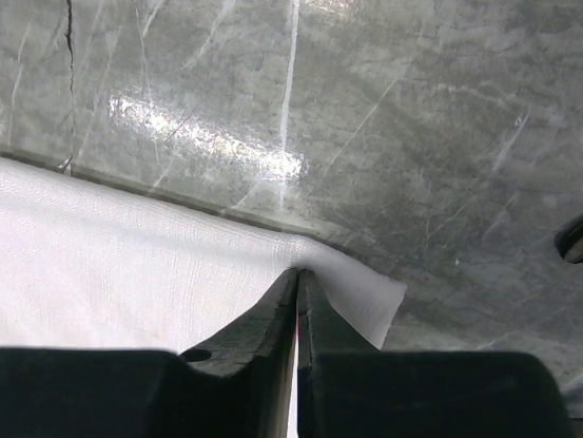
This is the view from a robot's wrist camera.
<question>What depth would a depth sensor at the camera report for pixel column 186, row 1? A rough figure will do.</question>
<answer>About 12 cm.</answer>
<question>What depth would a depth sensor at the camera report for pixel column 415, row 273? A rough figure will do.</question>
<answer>About 14 cm.</answer>
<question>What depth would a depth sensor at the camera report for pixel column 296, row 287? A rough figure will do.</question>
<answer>About 13 cm.</answer>
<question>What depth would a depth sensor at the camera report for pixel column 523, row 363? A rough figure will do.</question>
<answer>About 3 cm.</answer>
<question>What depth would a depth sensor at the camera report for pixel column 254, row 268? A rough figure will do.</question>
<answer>About 15 cm.</answer>
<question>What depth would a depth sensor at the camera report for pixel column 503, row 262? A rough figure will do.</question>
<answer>About 13 cm.</answer>
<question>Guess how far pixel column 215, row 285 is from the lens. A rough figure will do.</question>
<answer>About 16 cm.</answer>
